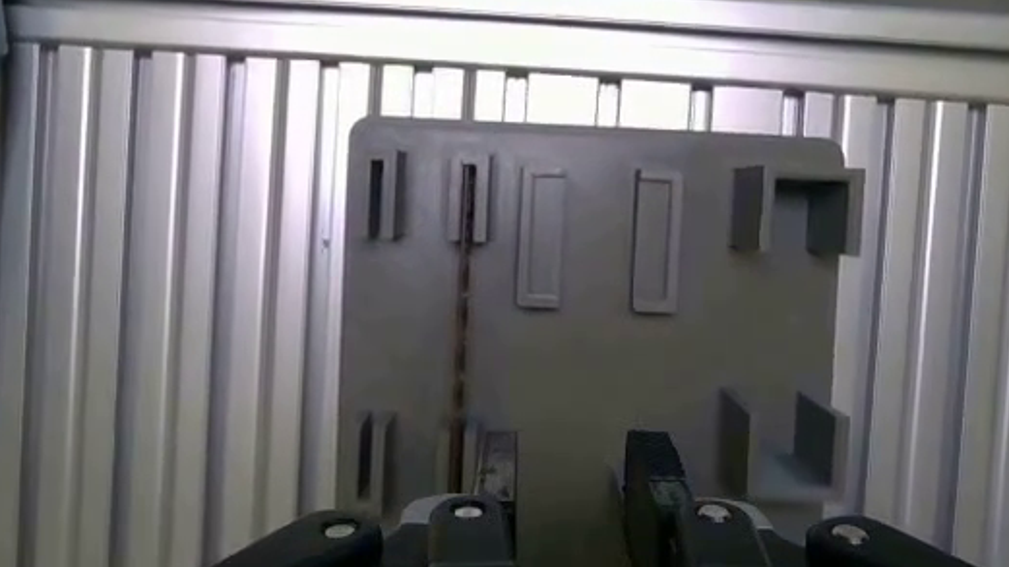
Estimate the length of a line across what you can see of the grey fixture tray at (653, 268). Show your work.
Actual size ≈ 20.4 cm
Edge pixels: (341, 369), (827, 391)
Apparent size = √((827 - 341)² + (391 - 369)²) = 486 px
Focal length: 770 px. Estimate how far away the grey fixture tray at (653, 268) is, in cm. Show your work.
Depth = focal length · actual size / apparent size = 770 · 20.4 / 486 = 32.3 cm
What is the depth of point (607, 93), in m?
0.326
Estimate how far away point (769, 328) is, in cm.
32.0
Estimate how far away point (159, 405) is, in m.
0.325
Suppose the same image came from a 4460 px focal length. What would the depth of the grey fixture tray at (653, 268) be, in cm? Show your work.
Depth = focal length · actual size / apparent size = 4460 · 20.4 / 486 = 187.2 cm
